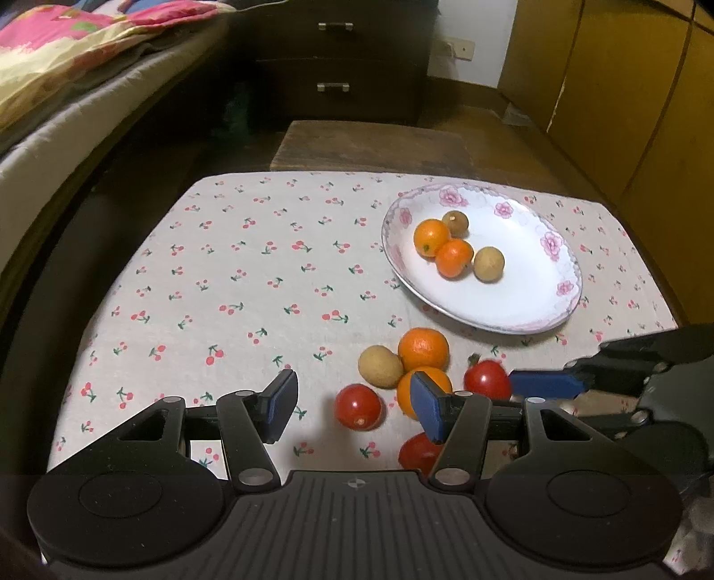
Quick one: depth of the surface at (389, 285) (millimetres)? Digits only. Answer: 278
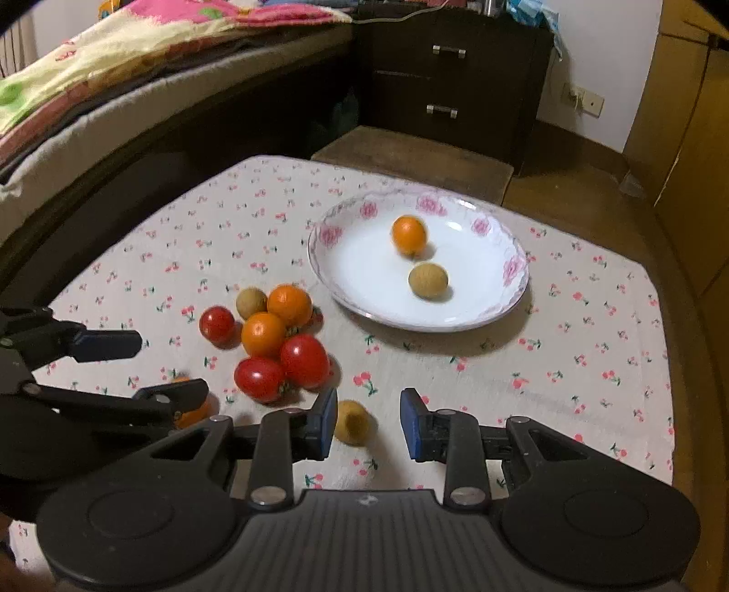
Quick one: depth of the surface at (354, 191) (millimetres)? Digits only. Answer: 391
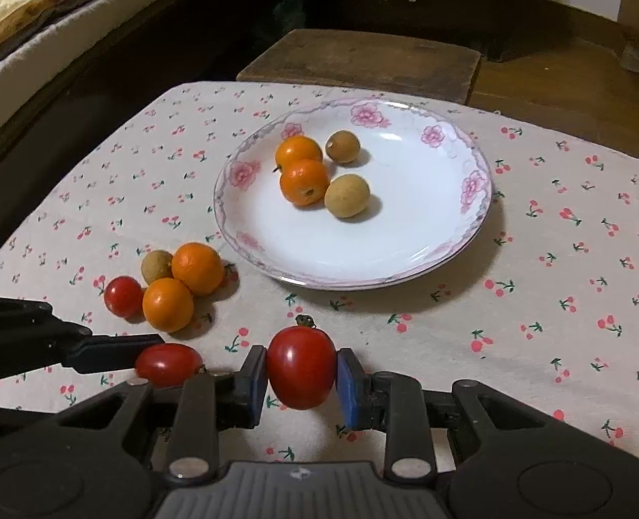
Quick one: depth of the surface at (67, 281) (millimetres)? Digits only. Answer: 264
